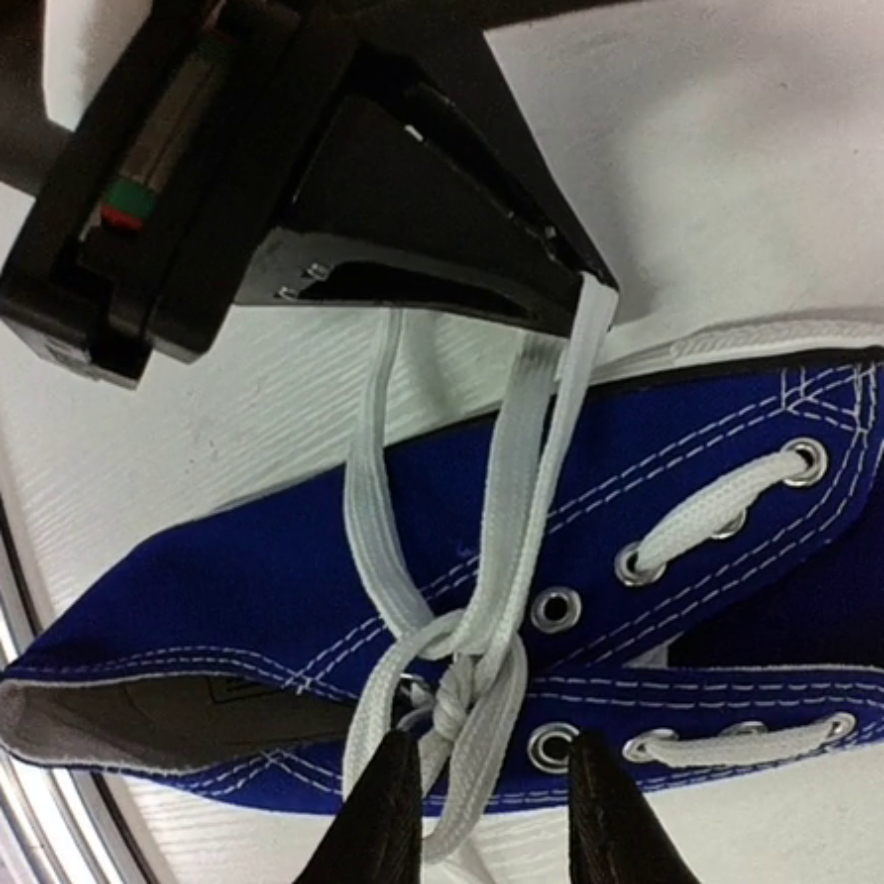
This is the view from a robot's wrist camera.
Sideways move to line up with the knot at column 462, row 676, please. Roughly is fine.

8 millimetres left.

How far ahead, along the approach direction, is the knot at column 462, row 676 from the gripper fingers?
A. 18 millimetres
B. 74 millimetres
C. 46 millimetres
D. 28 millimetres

A. 18 millimetres

